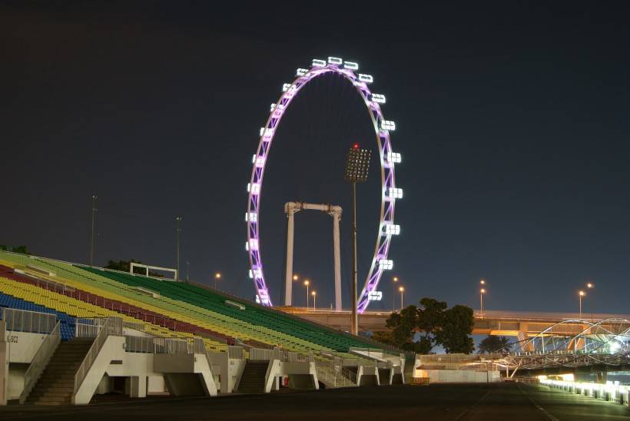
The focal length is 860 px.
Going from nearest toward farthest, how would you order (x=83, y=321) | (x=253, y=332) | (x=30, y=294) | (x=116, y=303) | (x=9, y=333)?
(x=9, y=333), (x=83, y=321), (x=30, y=294), (x=116, y=303), (x=253, y=332)

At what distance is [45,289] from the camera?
43094 mm

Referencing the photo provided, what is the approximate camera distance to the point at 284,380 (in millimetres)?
56125

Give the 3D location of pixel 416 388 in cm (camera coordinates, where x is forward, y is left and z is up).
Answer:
(5441, -638, -1123)

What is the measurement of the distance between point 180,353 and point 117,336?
13.0 ft

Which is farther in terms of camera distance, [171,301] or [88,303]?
[171,301]

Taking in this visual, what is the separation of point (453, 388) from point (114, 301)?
73.0ft

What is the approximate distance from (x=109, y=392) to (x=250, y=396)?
254 inches

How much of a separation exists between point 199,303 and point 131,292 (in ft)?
28.9

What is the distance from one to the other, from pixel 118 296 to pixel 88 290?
9.65 ft

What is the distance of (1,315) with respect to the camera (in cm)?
2705

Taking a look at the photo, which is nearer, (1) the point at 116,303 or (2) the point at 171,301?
(1) the point at 116,303

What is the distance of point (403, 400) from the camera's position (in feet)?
108

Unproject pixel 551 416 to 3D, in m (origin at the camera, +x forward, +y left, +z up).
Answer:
(22.38, -6.14, -5.36)

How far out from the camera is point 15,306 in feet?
104

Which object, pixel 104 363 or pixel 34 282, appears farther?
pixel 34 282

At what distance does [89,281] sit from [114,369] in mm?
25399

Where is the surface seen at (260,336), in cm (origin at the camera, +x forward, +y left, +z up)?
(5706, 359, -832)

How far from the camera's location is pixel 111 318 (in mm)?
31516

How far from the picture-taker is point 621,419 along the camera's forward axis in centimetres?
2252

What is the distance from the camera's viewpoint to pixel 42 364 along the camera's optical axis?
1126 inches

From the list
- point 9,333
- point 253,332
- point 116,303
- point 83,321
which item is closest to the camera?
point 9,333

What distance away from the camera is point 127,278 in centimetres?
6425
